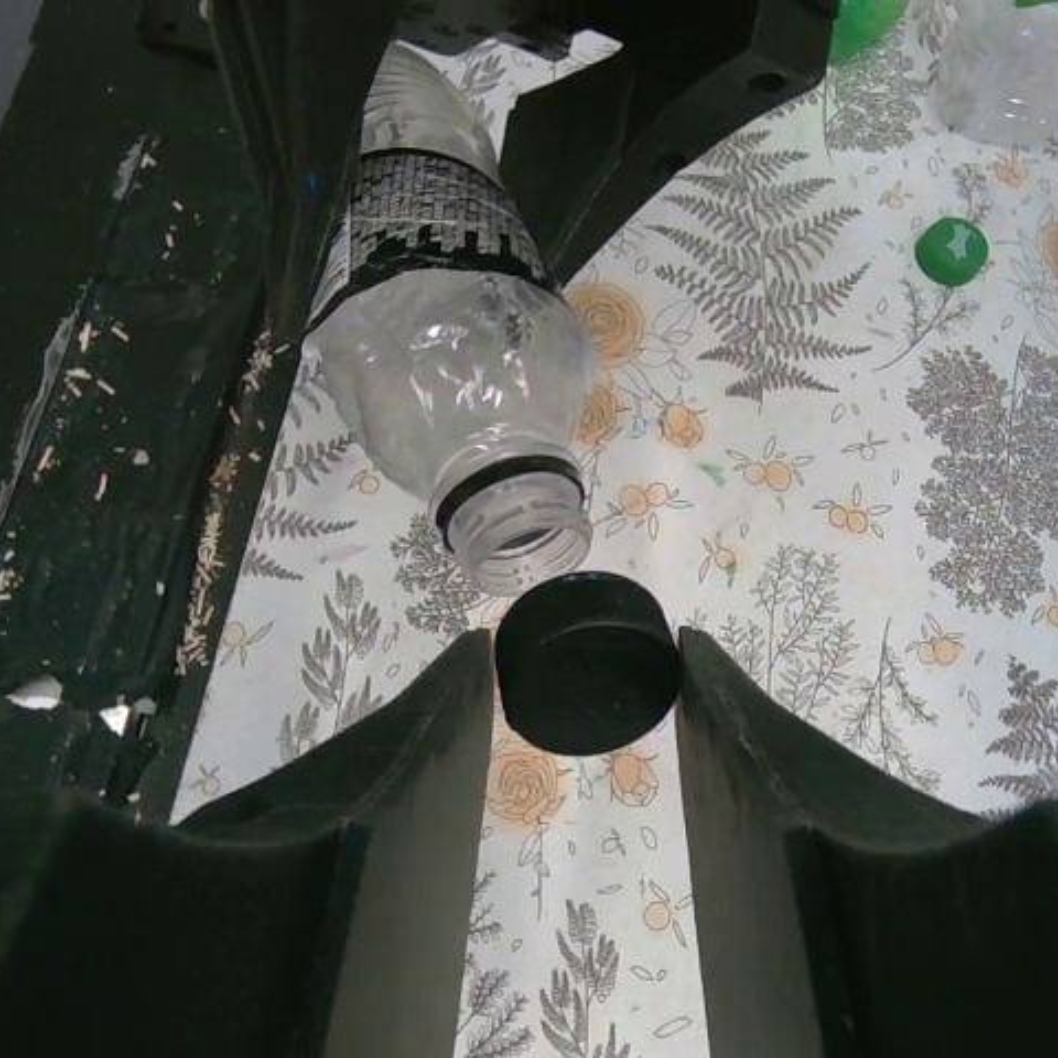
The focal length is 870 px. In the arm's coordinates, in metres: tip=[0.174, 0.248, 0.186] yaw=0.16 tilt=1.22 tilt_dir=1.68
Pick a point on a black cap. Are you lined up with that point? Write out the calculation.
Black cap: at (585, 649)
Where the gripper would land if lowered vertically: (585, 650)
Error right in the picture ≈ 0.000 m
Error up in the picture ≈ -0.001 m
Picture right, in the arm's axes = (cos(yaw), sin(yaw)) = (cos(0.16), sin(0.16)) = (0.987, 0.159)
Picture up, in the arm's axes = (-sin(yaw), cos(yaw)) = (-0.159, 0.987)
Move = error right × picture right + error up × picture up = 0.000 × (0.987, 0.159) + (-0.001) × (-0.159, 0.987) = (0.000, -0.001) m
Target = tip + move = (0.174, 0.248) + (0.000, -0.001) = (0.174, 0.247) m
Length of the move = √(0.000² + (-0.001)²) = 0.001 m
Lined up (within 0.02 m)? 0.001 < 0.02, so yes
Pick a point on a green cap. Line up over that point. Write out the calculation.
Green cap: at (953, 247)
Where the gripper would land if lowered vertically: (585, 650)
Error right in the picture ≈ 0.180 m
Error up in the picture ≈ 0.219 m
Picture right, in the arm's axes = (cos(yaw), sin(yaw)) = (cos(0.16), sin(0.16)) = (0.987, 0.159)
Picture up, in the arm's axes = (-sin(yaw), cos(yaw)) = (-0.159, 0.987)
Move = error right × picture right + error up × picture up = 0.180 × (0.987, 0.159) + 0.219 × (-0.159, 0.987) = (0.143, 0.245) m
Target = tip + move = (0.174, 0.248) + (0.143, 0.245) = (0.317, 0.493) m
Length of the move = √(0.143² + 0.245²) = 0.284 m
Lined up to begin with (within 0.02 m)? 0.284 ≥ 0.02, so no
